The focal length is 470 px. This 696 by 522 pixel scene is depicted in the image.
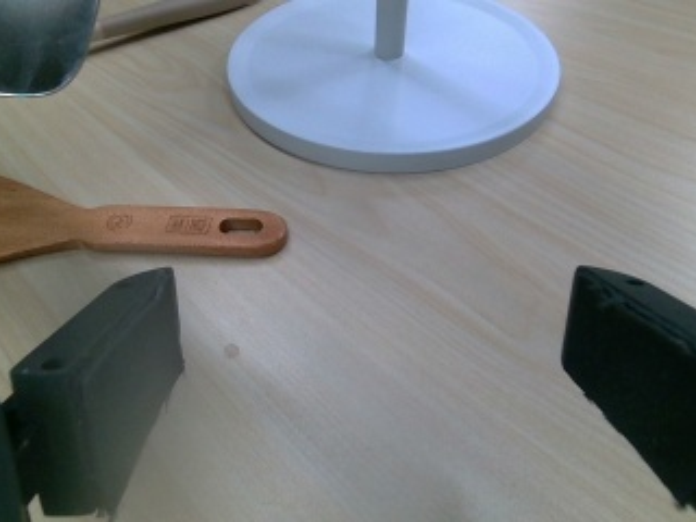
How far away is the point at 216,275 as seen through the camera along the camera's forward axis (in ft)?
0.681

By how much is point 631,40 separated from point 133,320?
0.382 m

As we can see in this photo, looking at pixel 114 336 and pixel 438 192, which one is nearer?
pixel 114 336

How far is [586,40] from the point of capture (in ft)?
1.092

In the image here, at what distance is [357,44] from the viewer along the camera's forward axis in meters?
0.311

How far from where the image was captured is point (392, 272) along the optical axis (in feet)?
0.682

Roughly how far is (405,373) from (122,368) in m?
0.124

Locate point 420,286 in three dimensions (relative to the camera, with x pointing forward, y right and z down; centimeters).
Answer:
(20.3, 3.1, 1.1)

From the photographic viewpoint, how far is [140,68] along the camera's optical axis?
0.318 meters

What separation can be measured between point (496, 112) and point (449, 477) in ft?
0.632

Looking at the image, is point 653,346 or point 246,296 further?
point 246,296

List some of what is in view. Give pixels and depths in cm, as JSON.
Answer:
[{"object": "desk", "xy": [414, 327], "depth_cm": 19.1}, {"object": "wooden spatula", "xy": [33, 222], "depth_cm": 21.9}]

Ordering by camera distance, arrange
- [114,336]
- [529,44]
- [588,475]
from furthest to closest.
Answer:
[529,44] > [588,475] > [114,336]

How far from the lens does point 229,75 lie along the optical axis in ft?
0.950

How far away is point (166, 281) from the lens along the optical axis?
89 mm

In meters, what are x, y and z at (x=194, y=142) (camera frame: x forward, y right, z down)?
(0.267, -0.088, -0.068)

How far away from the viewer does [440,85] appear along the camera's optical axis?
0.279 meters

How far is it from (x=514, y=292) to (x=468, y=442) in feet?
0.225
